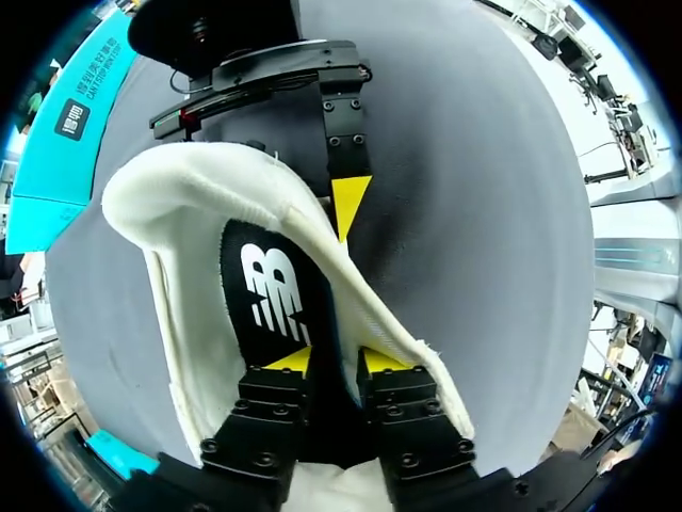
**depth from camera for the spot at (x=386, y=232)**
Roughly 148 mm.

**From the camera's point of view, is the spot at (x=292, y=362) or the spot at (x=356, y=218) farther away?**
The spot at (x=356, y=218), by depth.

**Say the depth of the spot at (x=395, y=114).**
Depth: 144 mm.

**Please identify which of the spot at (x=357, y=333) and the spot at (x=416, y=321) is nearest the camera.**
It looks like the spot at (x=357, y=333) is nearer.

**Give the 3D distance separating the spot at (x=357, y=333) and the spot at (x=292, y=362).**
Approximately 33 mm.

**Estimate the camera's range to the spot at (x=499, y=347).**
156 mm or so.

